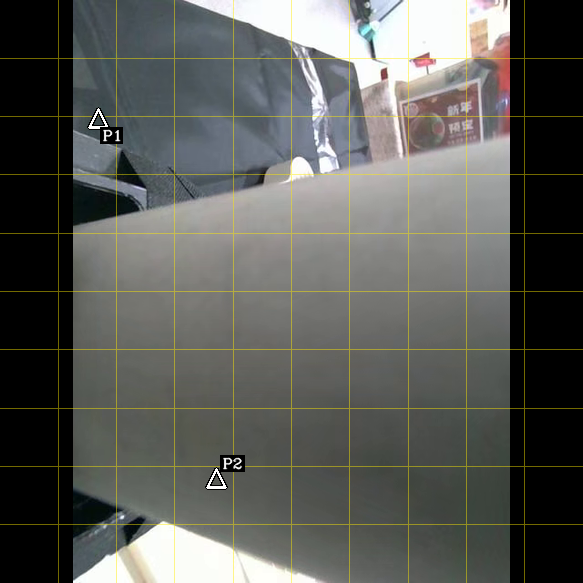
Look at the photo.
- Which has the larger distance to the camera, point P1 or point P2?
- point P1
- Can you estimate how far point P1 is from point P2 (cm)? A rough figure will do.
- 22 centimetres
